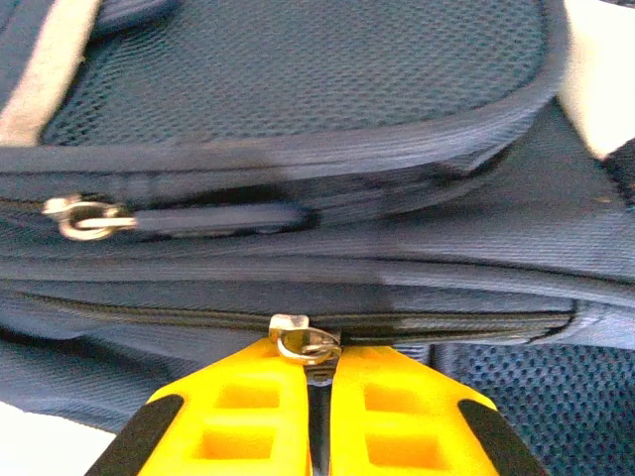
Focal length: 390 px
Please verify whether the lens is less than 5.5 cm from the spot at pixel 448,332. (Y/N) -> N
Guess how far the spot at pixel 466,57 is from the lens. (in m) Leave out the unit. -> 0.072
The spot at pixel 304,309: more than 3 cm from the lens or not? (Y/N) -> Y
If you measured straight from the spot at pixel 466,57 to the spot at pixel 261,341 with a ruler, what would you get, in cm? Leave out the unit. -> 7.1
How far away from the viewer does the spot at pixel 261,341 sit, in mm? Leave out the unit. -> 86
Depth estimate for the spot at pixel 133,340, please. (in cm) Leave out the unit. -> 9.5
